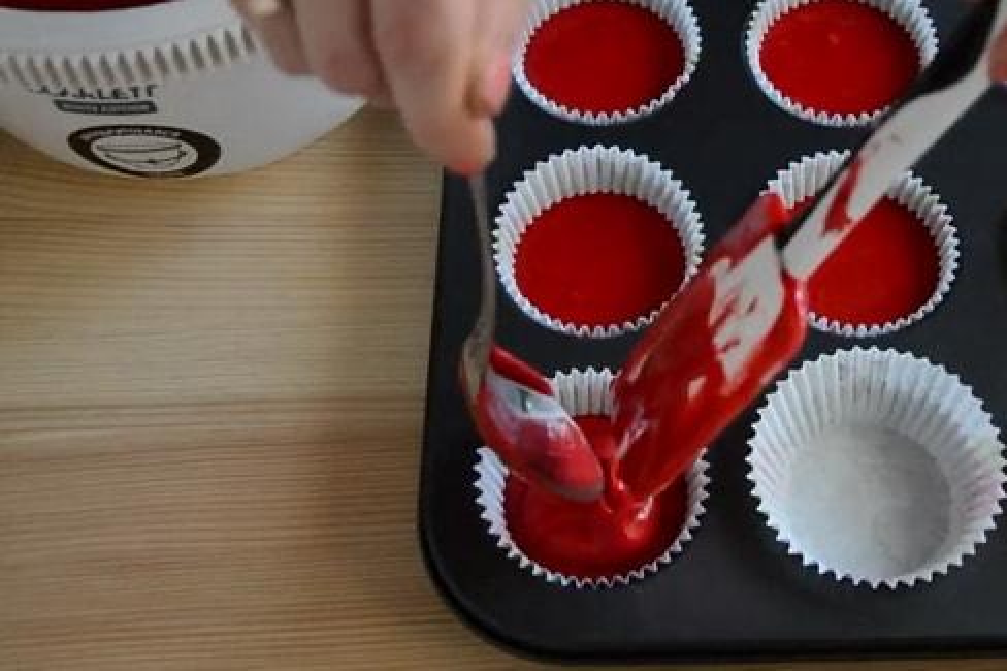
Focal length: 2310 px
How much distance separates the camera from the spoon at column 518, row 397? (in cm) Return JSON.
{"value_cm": 61.7}
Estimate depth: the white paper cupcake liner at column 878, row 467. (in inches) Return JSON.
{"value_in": 26.9}
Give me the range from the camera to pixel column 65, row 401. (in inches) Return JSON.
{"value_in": 26.3}
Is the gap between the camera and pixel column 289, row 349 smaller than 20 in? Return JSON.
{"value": false}
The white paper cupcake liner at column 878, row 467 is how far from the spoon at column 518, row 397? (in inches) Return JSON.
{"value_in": 4.8}
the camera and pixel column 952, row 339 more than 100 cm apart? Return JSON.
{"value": false}
